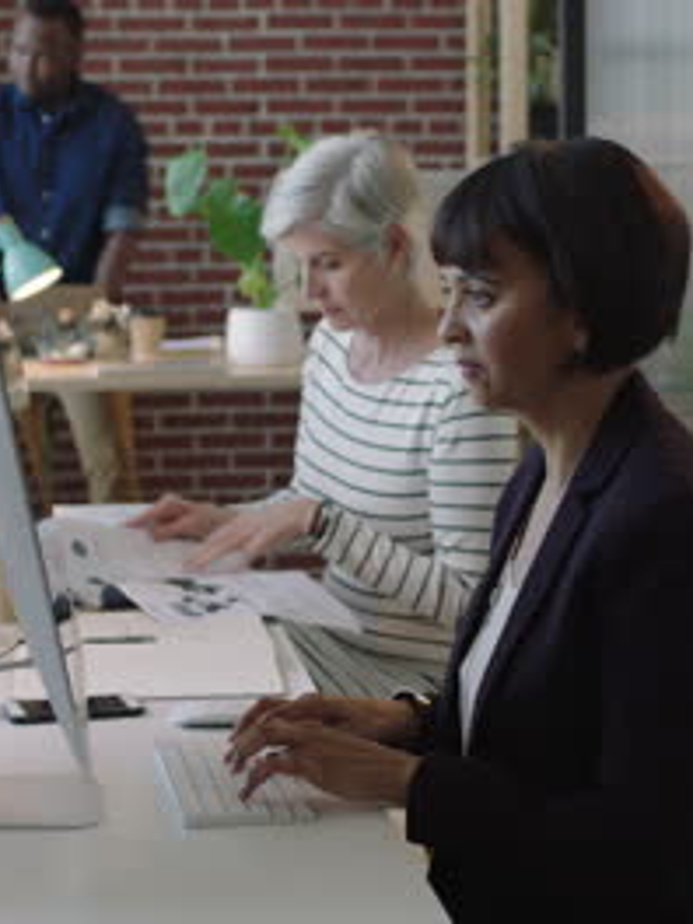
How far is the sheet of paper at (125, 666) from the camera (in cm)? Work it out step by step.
Edges: (11, 676), (281, 681)
Physical span ≈ 30.8 cm
Span in pixels = √((281 - 11)² + (681 - 676)²) = 270 px
Focal length ≈ 2090 px
Distance from the camera = focal length × physical span / span in pixels = 2090 × 30.8 / 270 = 238.4 cm
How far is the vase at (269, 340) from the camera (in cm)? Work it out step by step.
Edges: (225, 336), (303, 336)
Physical span ≈ 21.2 cm
Span in pixels = 303 - 225 = 78 px
Distance from the camera = focal length × physical span / span in pixels = 2090 × 21.2 / 78 = 568.1 cm
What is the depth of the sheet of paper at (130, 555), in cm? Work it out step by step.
Edges: (44, 560), (203, 572)
Physical span ≈ 21.7 cm
Span in pixels = √((203 - 44)² + (572 - 560)²) = 159 px
Distance from the camera = focal length × physical span / span in pixels = 2090 × 21.7 / 159 = 285.2 cm
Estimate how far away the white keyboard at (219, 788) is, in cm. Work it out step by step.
Edges: (173, 803), (323, 795)
Physical span ≈ 13.5 cm
Span in pixels = √((323 - 173)² + (803 - 795)²) = 150 px
Distance from the camera = focal length × physical span / span in pixels = 2090 × 13.5 / 150 = 188.1 cm
